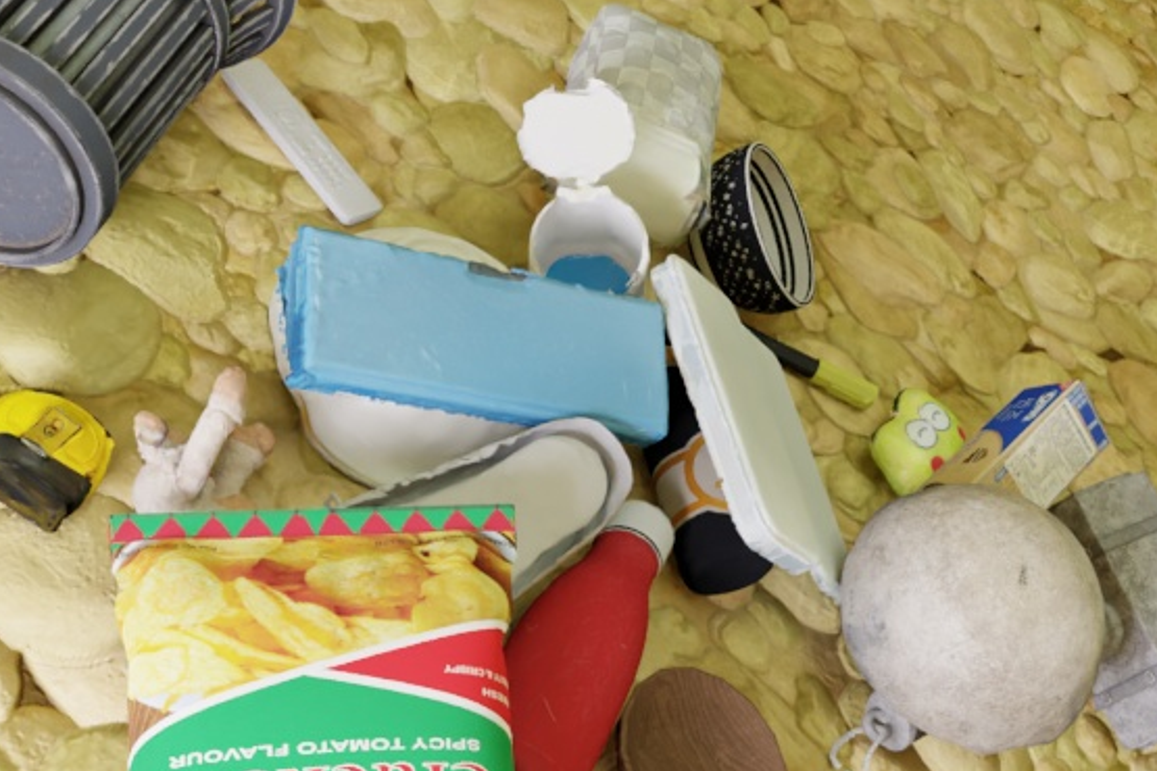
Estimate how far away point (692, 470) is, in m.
1.18
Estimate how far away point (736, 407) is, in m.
1.19
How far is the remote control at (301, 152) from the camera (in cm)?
121.0
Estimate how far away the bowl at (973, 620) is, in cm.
117.4
